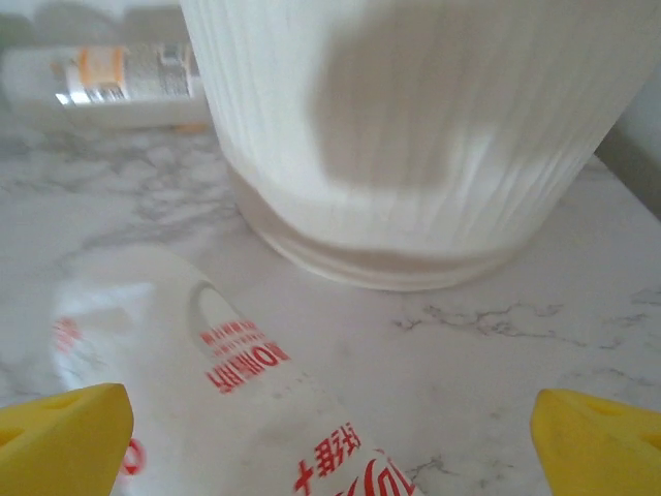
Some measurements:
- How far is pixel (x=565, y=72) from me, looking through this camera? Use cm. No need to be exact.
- 13 centimetres
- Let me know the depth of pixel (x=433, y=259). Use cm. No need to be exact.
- 21 centimetres
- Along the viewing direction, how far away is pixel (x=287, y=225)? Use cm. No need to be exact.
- 22 centimetres
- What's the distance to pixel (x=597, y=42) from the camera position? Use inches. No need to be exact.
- 5 inches
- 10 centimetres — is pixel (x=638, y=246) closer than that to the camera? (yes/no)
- No
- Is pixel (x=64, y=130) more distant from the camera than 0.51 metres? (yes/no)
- No
